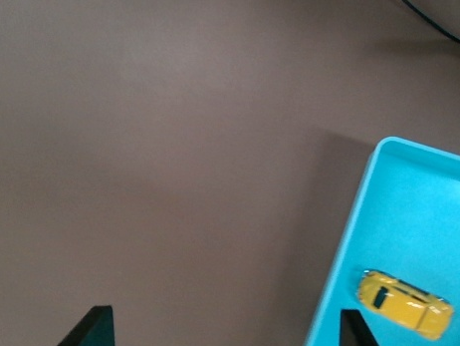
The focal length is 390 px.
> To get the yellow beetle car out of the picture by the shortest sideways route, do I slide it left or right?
right
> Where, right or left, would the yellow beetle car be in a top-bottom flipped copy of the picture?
right
